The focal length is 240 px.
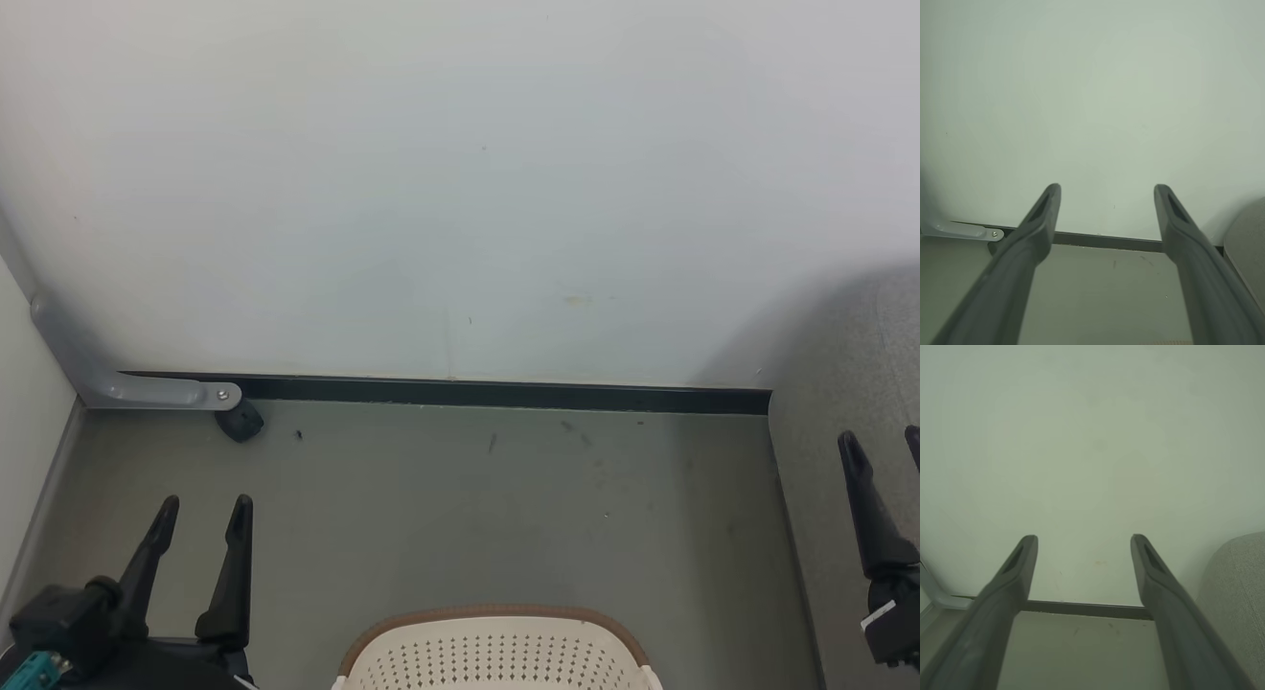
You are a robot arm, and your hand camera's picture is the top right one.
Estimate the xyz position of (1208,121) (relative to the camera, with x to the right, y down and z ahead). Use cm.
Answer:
(28.1, -12.3, 54.4)

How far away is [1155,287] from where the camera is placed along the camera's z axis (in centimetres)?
66.2

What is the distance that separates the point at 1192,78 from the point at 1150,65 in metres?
0.100

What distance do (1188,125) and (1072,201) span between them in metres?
0.367

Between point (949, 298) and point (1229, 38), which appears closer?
point (1229, 38)

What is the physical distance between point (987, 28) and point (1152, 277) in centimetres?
74.0

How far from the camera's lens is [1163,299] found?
63.6 cm

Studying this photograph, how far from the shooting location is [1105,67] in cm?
47.8

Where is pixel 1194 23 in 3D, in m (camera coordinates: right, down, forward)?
(0.201, -0.295, 0.435)

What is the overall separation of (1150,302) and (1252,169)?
0.462 meters

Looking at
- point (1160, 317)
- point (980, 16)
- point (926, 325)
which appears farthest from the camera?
point (1160, 317)

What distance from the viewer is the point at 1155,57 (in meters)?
0.469

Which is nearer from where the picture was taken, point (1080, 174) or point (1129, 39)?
point (1129, 39)

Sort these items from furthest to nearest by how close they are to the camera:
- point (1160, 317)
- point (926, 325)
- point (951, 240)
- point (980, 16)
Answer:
point (951, 240) → point (1160, 317) → point (926, 325) → point (980, 16)

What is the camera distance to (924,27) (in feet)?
1.408

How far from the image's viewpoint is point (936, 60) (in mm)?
460

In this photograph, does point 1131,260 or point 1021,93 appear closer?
point 1021,93

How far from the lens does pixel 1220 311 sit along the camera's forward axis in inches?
2.67

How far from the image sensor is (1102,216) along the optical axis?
2.285 feet

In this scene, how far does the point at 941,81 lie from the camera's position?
482 mm

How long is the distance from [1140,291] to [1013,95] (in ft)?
1.965

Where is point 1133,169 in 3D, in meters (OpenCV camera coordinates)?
(0.108, -0.006, 0.612)

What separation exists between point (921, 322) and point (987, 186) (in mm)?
323
